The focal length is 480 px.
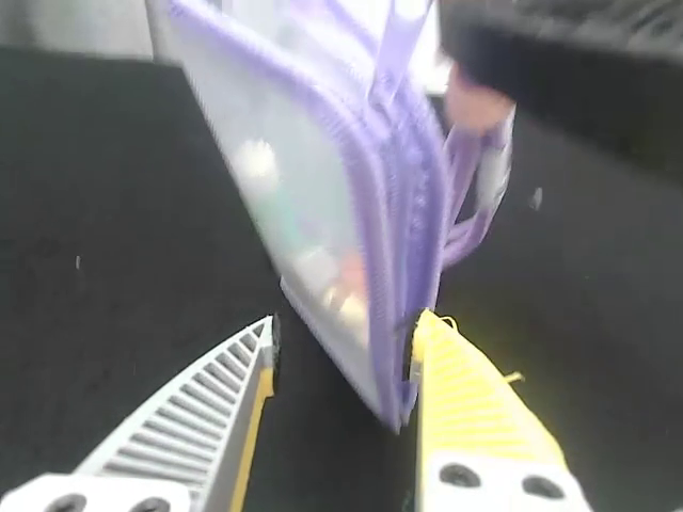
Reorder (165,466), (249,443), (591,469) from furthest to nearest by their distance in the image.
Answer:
(591,469)
(249,443)
(165,466)

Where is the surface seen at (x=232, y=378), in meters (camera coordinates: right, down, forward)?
(-0.020, 0.026, 0.099)

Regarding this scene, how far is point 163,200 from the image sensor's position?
1.123ft

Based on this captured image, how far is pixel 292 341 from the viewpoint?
295 millimetres

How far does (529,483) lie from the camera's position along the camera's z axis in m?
0.08

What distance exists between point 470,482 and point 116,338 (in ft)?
0.76

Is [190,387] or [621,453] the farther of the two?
[621,453]

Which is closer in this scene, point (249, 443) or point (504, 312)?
point (249, 443)

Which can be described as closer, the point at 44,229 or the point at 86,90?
the point at 44,229

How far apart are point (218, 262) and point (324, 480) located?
148mm

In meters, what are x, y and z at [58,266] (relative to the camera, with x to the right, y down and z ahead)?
(-0.159, 0.010, 0.284)

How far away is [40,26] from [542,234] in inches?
18.82

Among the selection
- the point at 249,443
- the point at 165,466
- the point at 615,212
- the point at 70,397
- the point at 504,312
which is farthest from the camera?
the point at 615,212

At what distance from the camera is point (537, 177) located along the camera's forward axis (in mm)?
506

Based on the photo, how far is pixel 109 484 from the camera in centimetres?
6.7

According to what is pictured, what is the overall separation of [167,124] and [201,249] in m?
0.14

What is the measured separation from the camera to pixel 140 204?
0.33m

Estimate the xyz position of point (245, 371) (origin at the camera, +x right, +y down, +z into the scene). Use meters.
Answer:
(-0.018, 0.026, 0.102)

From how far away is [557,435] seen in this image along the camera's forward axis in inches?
11.85

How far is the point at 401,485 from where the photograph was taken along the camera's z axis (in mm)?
257

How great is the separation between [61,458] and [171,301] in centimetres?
9.8

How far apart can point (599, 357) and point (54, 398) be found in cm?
35.0

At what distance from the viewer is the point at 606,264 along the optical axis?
0.44 metres
